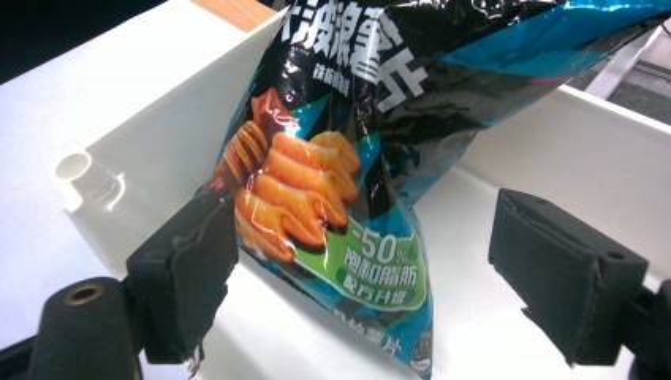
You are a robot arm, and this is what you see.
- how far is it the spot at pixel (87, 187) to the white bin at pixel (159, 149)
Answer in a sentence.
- I get 47mm.
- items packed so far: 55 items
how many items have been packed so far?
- 55 items
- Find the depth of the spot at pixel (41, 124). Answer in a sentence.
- Its depth is about 298mm.
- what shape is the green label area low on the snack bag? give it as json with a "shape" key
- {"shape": "rounded rectangle"}
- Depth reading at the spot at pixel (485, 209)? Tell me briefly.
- 224mm or so.
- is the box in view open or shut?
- it's open at the top.
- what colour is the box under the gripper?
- white
